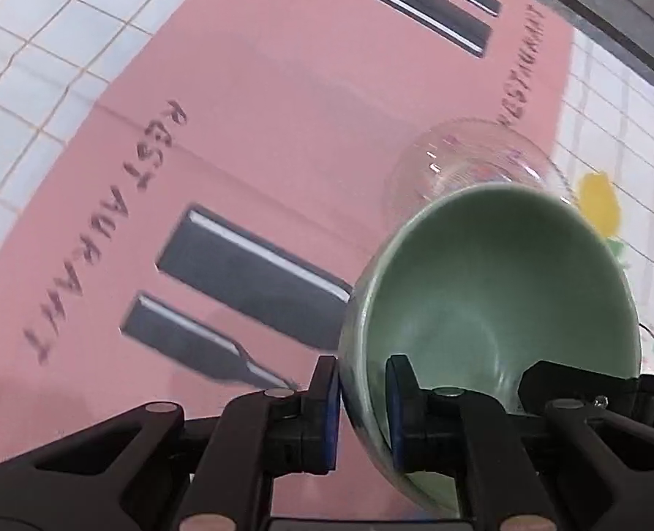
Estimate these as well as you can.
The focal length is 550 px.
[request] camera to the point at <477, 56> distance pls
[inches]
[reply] Roughly 15.8 in.
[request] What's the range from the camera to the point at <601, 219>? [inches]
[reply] I'd estimate 15.5 in.
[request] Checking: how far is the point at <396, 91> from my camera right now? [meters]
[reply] The point at <396, 91> sits about 0.368 m away.
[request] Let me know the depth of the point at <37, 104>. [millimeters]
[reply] Approximately 289 mm.
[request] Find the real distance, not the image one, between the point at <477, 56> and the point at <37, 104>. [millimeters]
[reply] approx 325 mm
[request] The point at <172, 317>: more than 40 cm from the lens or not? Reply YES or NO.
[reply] NO.
